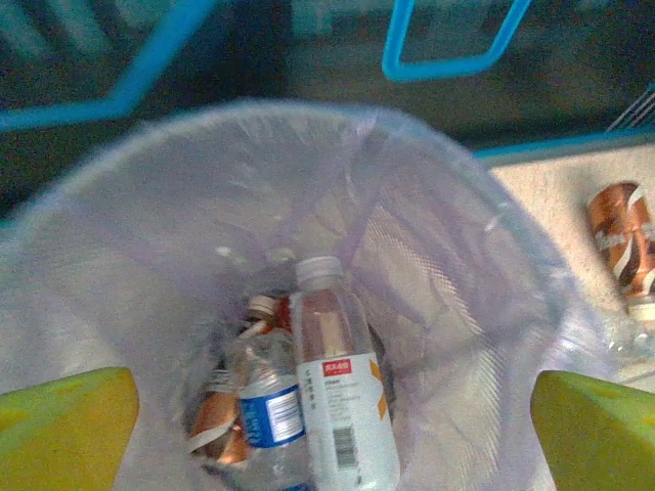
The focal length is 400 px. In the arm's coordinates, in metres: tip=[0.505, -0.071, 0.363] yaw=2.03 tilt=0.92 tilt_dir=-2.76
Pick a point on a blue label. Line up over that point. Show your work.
Blue label: pixel (271, 416)
Going straight down, the gripper lands at: (305, 420)
Gap right in the image: about -0.026 m
Gap up in the image: about 0.003 m
Image right, in the arm's axes = (cos(yaw), sin(yaw)) = (cos(2.03), sin(2.03)) = (-0.443, 0.896)
Image up, in the arm's axes = (-sin(yaw), cos(yaw)) = (-0.896, -0.443)
Move = gap right * image right + gap up * image up = -0.026 * (-0.443, 0.896) + 0.003 * (-0.896, -0.443) = (0.009, -0.025) m
Goal = tip + move = (0.505, -0.071) + (0.009, -0.025) = (0.514, -0.096) m
Length of the move = sqrt(0.009^2 + (-0.025)^2) = 0.027 m
Already lined up (within 0.02 m)? 0.027 >= 0.02, so no
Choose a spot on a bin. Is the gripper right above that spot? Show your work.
Bin: pixel (133, 265)
Going straight down, the gripper lands at: (305, 420)
Gap right in the image: about -0.102 m
Gap up in the image: about 0.076 m
Image right, in the arm's axes = (cos(yaw), sin(yaw)) = (cos(2.03), sin(2.03)) = (-0.443, 0.896)
Image up, in the arm's axes = (-sin(yaw), cos(yaw)) = (-0.896, -0.443)
Move = gap right * image right + gap up * image up = -0.102 * (-0.443, 0.896) + 0.076 * (-0.896, -0.443) = (-0.023, -0.125) m
Goal = tip + move = (0.505, -0.071) + (-0.023, -0.125) = (0.482, -0.196) m
Length of the move = sqrt((-0.023)^2 + (-0.125)^2) = 0.127 m
Lined up (within 0.02 m)? 0.127 >= 0.02, so no
